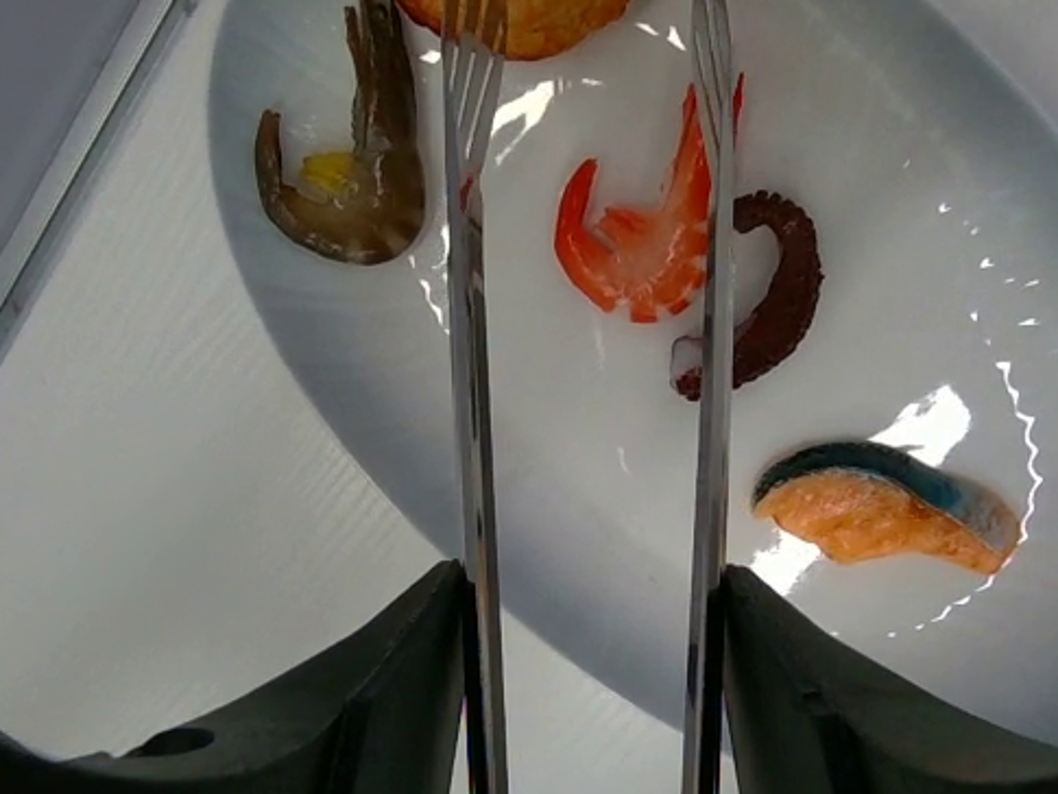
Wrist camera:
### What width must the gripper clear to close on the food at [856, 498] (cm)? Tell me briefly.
It's about 3.2 centimetres across.

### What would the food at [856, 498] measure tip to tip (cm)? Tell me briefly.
About 7.7 centimetres, I think.

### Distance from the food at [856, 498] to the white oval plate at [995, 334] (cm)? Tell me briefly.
I get 6.1 centimetres.

